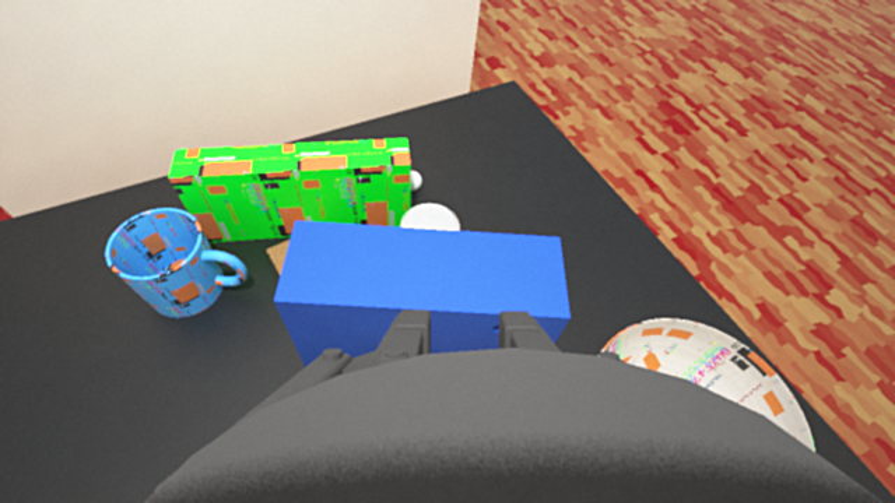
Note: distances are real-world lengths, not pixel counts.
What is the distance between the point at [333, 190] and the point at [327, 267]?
19cm
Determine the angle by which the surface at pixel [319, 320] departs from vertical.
0°
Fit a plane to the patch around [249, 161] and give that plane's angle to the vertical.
90°
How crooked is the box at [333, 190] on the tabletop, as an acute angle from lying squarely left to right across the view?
8°
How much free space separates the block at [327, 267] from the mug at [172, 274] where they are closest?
8cm
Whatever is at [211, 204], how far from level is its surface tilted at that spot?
90°
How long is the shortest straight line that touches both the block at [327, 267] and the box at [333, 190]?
11cm
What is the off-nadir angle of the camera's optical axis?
35°
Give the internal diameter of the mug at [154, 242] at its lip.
8cm
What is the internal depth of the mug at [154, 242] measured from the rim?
8cm
